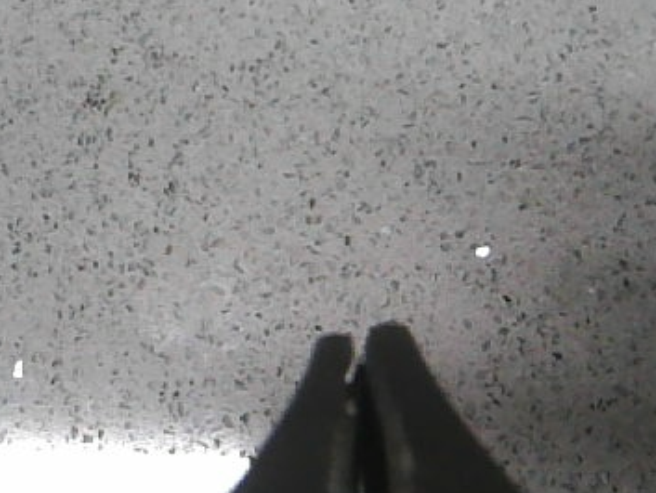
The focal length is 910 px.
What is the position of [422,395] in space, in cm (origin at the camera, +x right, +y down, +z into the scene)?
(1.0, 1.5, 9.8)

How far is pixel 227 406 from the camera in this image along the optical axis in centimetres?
26.0

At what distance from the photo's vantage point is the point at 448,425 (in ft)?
0.302

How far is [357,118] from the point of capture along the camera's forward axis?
26.5cm

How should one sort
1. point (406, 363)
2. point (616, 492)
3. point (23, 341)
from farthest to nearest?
1. point (23, 341)
2. point (616, 492)
3. point (406, 363)

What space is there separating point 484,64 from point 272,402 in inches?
4.47

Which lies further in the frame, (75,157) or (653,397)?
(75,157)

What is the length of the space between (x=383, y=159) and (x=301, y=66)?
3.7cm

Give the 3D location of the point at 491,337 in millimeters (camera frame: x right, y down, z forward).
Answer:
(45, 25, 255)

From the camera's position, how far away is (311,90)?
0.267 metres

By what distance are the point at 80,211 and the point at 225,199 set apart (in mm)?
43

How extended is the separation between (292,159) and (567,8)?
3.64 inches

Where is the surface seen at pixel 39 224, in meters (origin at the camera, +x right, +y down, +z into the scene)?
(-0.084, -0.007, 0.271)

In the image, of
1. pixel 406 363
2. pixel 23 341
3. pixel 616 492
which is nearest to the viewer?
pixel 406 363

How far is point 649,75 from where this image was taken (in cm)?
25.8

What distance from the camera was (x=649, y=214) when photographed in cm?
25.4

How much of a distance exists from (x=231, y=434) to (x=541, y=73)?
0.134 meters

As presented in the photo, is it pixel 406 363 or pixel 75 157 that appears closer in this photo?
pixel 406 363

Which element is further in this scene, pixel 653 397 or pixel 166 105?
pixel 166 105

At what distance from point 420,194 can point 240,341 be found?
65 mm

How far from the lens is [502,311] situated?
10.04 inches

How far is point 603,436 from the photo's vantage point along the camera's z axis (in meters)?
0.249

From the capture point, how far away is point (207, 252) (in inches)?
10.43
